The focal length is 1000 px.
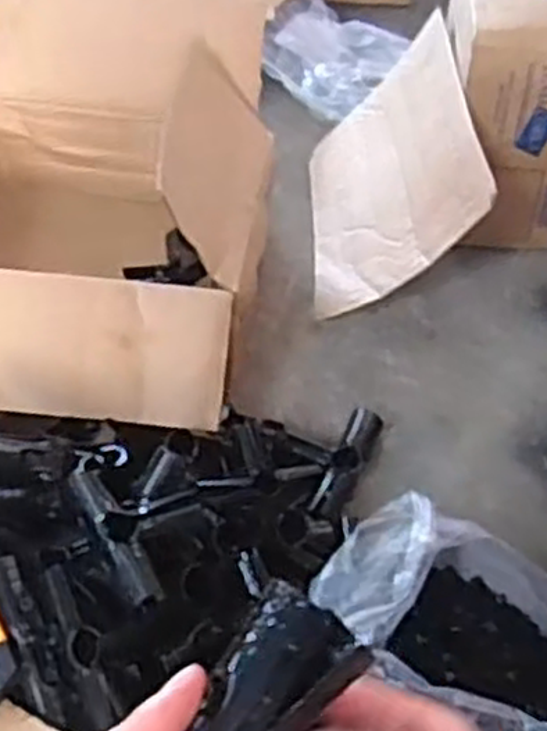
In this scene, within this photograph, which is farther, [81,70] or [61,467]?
[81,70]

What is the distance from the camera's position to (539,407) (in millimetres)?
1053

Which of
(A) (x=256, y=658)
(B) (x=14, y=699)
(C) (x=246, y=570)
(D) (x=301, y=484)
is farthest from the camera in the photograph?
(D) (x=301, y=484)

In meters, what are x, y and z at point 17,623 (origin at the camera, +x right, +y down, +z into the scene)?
(-0.186, 0.187, 0.741)

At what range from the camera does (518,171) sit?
3.624 feet

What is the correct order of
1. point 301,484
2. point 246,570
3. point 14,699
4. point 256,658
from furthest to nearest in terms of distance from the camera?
point 301,484 > point 246,570 > point 14,699 > point 256,658

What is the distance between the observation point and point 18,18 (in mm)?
1103

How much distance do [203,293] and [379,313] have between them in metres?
0.255

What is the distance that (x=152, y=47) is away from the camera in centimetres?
113.2

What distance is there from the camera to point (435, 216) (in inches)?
41.71

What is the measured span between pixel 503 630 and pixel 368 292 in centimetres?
41.2

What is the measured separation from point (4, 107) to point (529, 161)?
1.952 ft

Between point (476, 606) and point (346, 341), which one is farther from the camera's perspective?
point (346, 341)

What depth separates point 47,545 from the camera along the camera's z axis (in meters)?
0.822

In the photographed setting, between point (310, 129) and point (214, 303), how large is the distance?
1.537 feet

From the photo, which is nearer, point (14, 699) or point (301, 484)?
point (14, 699)

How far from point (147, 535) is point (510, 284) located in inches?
23.51

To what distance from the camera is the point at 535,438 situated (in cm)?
102.7

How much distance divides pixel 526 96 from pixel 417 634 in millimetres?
574

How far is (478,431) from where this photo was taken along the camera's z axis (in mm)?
1051

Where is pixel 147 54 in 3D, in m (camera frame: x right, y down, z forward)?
(-0.142, -0.354, 1.136)

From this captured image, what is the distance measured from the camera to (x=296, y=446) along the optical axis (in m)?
0.978

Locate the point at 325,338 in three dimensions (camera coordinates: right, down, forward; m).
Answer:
(0.059, -0.031, 1.114)
